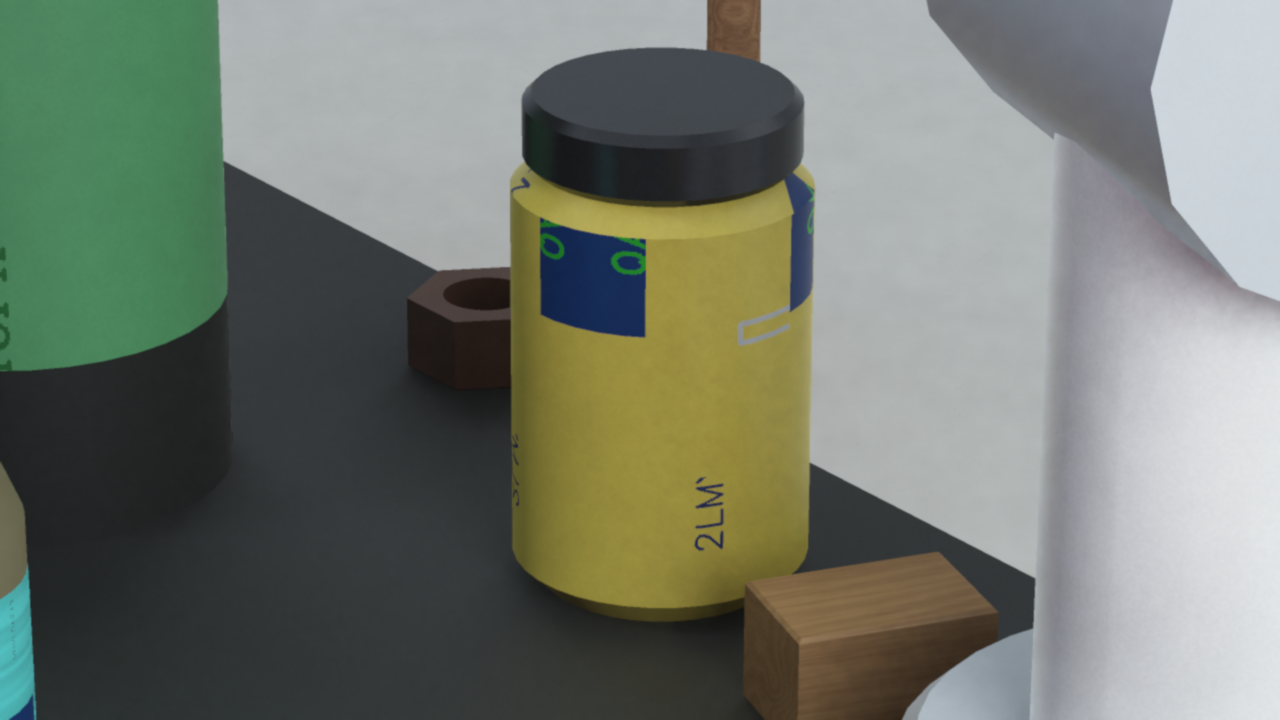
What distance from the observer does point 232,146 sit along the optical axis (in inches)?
130.49

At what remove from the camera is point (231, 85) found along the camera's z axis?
3.44 meters

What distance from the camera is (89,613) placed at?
932mm

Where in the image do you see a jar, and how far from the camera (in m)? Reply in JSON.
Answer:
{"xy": [661, 331], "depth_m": 0.898}

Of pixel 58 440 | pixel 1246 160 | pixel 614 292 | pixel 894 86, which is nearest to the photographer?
pixel 1246 160

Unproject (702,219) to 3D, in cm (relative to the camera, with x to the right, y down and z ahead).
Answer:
(1.2, -2.8, 89.2)

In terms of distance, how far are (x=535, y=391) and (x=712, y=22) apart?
1.65 meters

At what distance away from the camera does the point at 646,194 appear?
0.89 m

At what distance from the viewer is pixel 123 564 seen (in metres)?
0.95

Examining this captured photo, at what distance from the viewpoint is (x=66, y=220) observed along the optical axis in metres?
0.94

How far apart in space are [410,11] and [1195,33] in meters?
2.93

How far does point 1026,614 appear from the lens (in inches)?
36.73

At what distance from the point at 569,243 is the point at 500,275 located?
0.16 meters

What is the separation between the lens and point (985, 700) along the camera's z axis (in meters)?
0.82

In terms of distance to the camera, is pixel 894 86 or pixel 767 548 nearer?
pixel 767 548

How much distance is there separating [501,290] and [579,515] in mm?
149

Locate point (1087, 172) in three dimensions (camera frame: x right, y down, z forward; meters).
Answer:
(0.074, -0.031, 0.748)

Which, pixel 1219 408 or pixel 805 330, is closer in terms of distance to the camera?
pixel 1219 408
